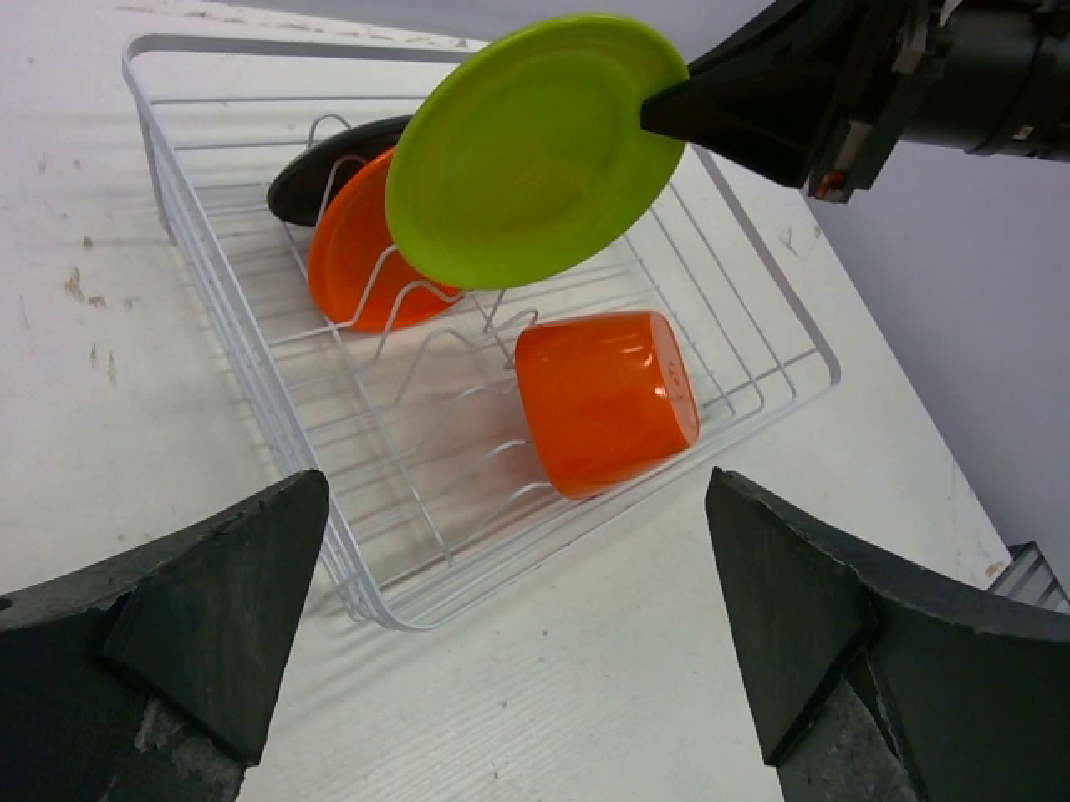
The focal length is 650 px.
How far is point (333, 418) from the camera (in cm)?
39.3
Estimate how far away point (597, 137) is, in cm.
31.3
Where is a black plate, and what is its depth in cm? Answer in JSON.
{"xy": [295, 192], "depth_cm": 35.4}
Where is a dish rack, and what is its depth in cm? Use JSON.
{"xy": [447, 510], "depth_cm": 40.8}
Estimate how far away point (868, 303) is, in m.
0.856
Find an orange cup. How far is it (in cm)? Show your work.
Position in the image: (607, 396)
Endpoints: (584, 318), (630, 479)
Apparent size = sqrt((630 - 584)^2 + (479 - 318)^2) = 167 px
True size ≈ 9.5 cm
Distance from the camera = focal length * true size / apparent size = 650 * 9.5 / 167 = 37.0 cm
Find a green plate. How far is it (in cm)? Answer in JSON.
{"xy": [525, 166], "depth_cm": 31.1}
